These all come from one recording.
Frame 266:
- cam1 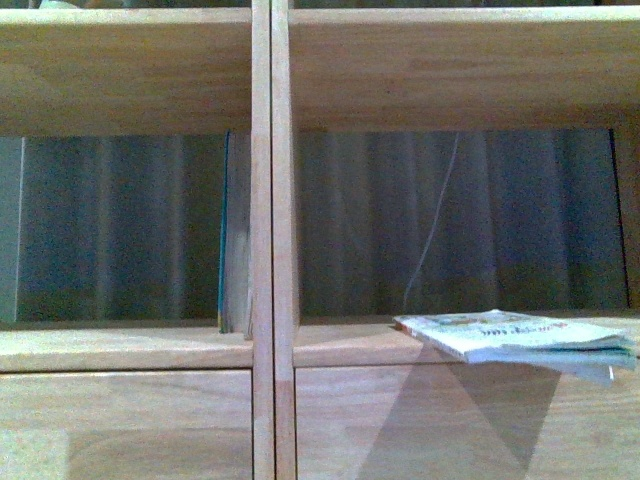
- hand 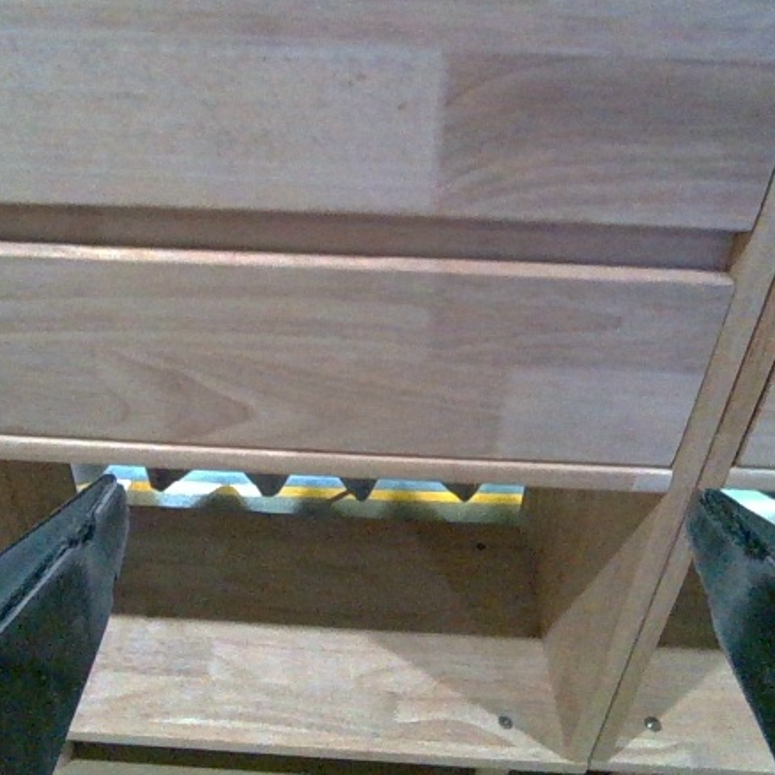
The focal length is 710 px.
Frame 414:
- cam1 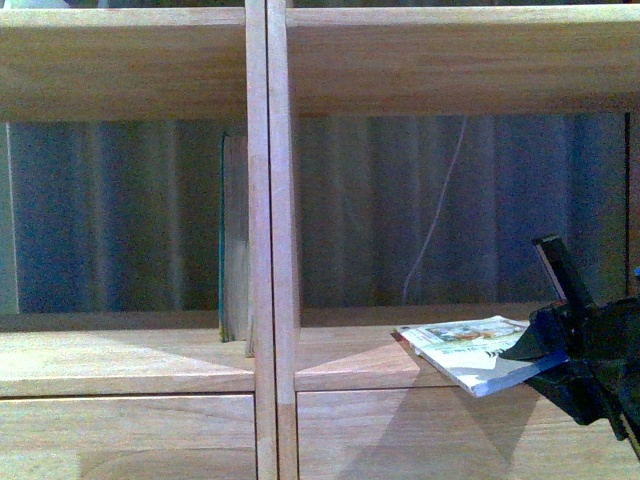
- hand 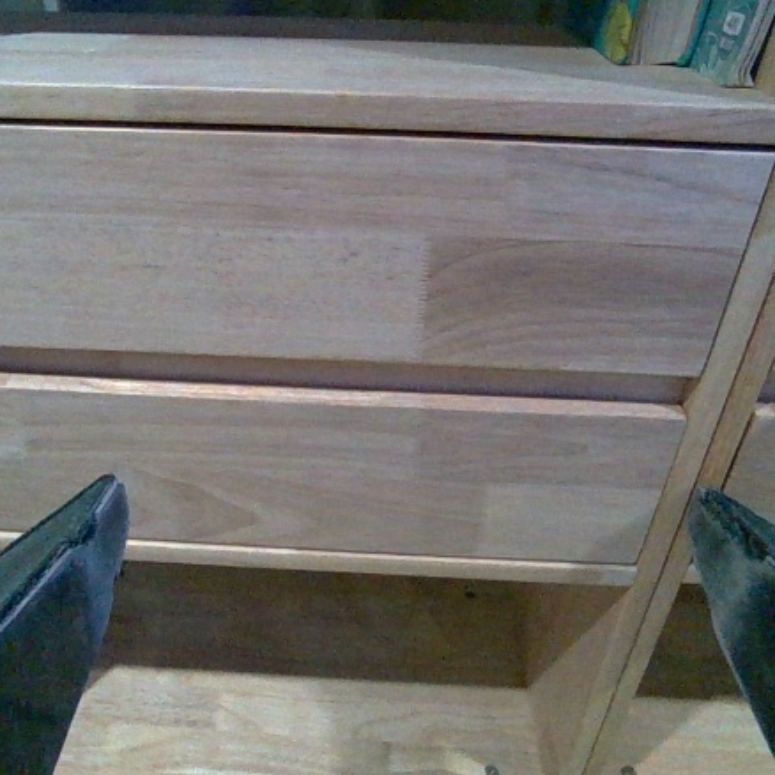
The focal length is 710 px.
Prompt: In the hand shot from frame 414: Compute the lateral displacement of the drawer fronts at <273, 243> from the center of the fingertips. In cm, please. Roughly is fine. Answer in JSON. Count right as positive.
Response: {"right_cm": -5}

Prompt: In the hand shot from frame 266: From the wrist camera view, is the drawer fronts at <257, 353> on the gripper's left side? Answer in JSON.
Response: {"answer": true}

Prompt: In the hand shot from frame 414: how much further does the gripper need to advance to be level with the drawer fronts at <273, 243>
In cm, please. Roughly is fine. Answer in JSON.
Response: {"answer_cm": 29}

